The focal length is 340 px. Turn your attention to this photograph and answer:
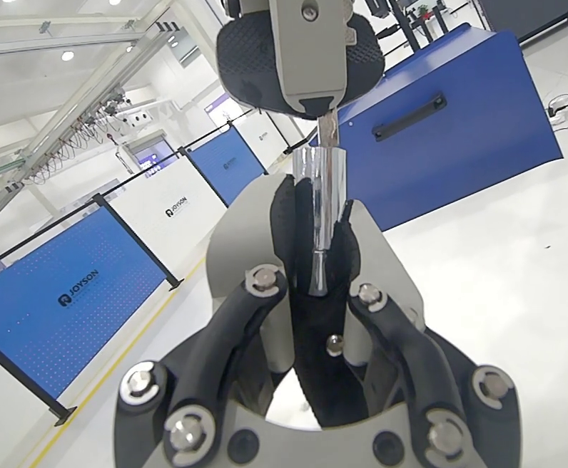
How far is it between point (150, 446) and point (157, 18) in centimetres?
622.2

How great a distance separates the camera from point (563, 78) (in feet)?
7.11

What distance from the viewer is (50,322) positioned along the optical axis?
2.82 metres

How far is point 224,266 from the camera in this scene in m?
0.10

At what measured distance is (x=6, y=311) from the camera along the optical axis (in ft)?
8.65

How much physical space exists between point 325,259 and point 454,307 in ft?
1.16

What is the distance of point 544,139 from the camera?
0.53 m

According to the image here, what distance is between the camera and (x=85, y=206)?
3.38 meters

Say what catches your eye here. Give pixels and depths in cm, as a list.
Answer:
- chrome lock [326, 196]: 11.3 cm
- small silver key [329, 130]: 11.8 cm

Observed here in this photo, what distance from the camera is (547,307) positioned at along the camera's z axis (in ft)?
1.04

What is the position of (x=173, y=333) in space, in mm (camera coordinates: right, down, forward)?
(-832, 744, 2710)

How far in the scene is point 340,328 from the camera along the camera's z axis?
0.11m

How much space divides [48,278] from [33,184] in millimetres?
3316

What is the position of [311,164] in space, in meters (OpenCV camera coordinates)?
(0.009, -0.023, 0.114)

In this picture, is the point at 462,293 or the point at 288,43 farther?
the point at 462,293

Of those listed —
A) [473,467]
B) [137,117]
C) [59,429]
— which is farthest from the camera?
[137,117]

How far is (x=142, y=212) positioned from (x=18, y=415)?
1989mm

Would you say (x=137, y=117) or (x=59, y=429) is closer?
(x=59, y=429)
